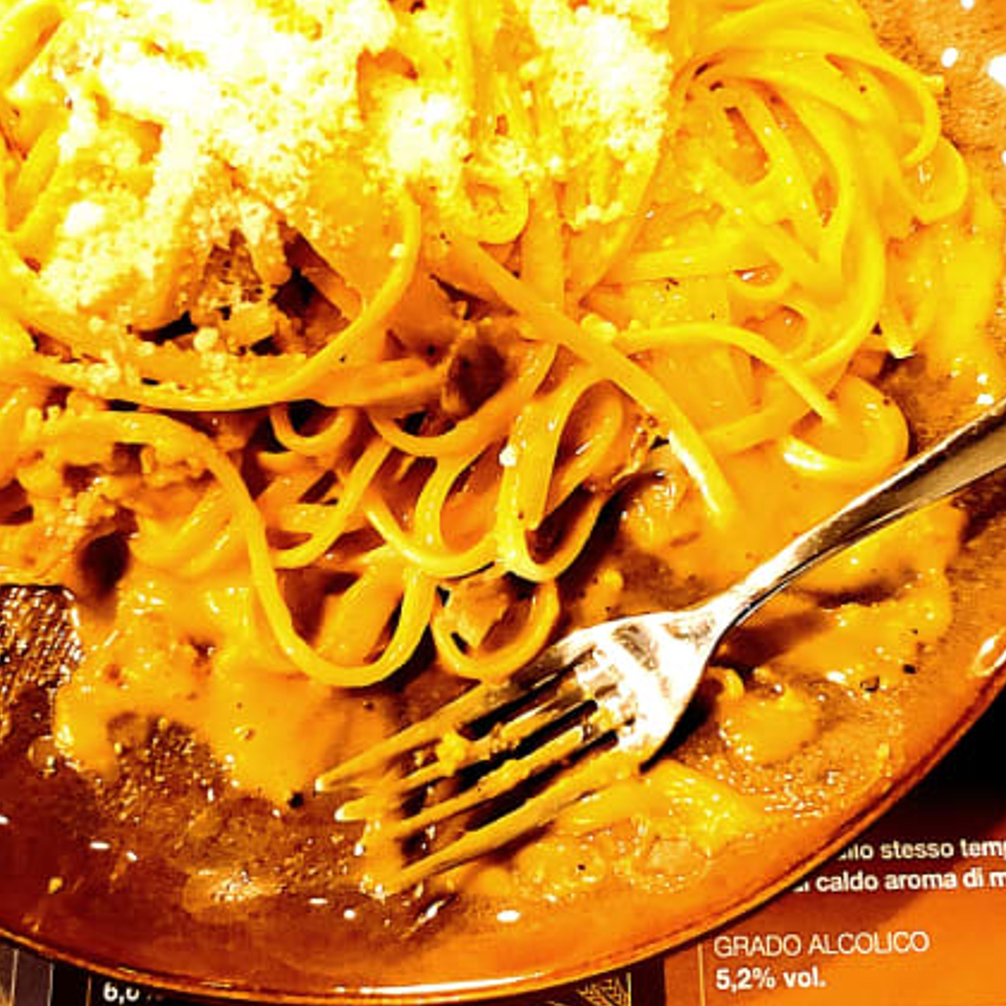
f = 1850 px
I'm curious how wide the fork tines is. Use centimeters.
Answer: 2.6
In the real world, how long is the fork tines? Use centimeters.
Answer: 4.9
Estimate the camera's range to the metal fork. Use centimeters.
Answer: 31.8
